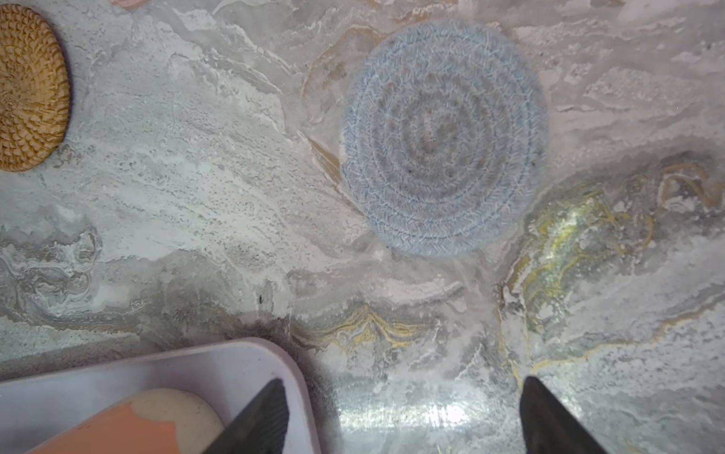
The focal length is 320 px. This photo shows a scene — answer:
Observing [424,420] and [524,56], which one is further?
[424,420]

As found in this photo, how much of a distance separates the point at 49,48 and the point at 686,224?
0.384 m

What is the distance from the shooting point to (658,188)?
13.0cm

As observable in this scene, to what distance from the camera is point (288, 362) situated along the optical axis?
0.189 m

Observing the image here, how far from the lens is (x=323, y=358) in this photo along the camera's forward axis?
194 millimetres

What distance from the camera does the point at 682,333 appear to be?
0.430 feet

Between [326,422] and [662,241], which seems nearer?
[662,241]

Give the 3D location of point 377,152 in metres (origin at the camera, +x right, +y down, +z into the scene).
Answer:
(0.009, -0.037, 0.171)

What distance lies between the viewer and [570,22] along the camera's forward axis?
13.6cm

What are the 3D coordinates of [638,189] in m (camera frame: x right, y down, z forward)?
(0.125, -0.016, 0.132)

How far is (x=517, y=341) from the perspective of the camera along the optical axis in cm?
15.6

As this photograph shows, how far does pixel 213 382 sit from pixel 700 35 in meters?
0.305

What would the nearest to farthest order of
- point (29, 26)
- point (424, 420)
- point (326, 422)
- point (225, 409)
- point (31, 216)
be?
point (424, 420)
point (326, 422)
point (225, 409)
point (29, 26)
point (31, 216)

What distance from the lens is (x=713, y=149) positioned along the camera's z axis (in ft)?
0.398

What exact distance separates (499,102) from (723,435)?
0.171m

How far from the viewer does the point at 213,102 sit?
0.204 meters

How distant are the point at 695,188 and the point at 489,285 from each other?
97mm

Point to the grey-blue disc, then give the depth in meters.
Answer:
(444, 138), 0.160 meters
